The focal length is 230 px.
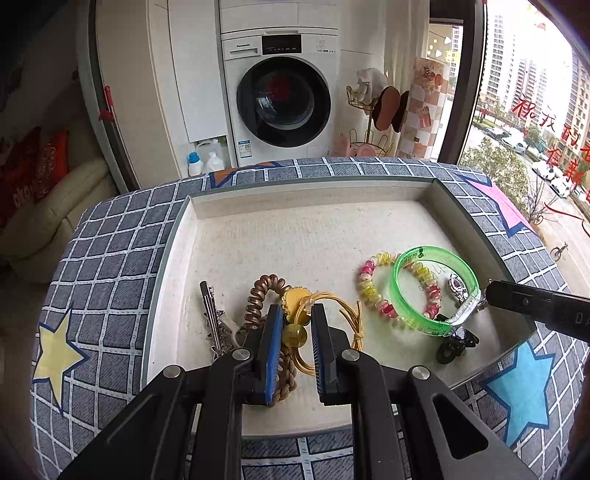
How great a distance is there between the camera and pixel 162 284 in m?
0.15

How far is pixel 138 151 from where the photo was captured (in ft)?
2.42

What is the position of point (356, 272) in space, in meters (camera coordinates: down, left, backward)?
(0.017, -0.049, -0.183)

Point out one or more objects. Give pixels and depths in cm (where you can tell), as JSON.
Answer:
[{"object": "silver hair clip", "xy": [212, 317], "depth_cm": 15.0}, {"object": "brown coil hair tie", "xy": [260, 299]}, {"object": "green bangle", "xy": [435, 295]}, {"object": "washing machine", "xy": [281, 99], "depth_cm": 92.5}, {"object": "pink-yellow bead bracelet", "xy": [368, 286]}, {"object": "shallow white tray", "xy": [295, 229], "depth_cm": 21.7}]

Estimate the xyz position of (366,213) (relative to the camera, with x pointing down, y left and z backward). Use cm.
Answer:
(-4.1, -7.3, -23.3)

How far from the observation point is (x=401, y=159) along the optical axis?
12.77 inches

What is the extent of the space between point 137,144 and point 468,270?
1108 mm

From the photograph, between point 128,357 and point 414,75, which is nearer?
point 128,357

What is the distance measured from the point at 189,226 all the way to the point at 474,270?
0.954 ft

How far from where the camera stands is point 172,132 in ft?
2.73

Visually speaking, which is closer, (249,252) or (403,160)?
(249,252)

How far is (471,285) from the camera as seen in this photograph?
0.14 meters

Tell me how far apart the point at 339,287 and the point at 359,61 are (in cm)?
130.6

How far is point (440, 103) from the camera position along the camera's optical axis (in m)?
0.65

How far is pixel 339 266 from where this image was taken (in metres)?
0.19

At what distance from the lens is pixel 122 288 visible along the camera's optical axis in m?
0.18

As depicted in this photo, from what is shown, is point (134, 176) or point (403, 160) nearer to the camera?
point (403, 160)

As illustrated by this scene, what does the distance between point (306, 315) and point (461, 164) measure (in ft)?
4.15
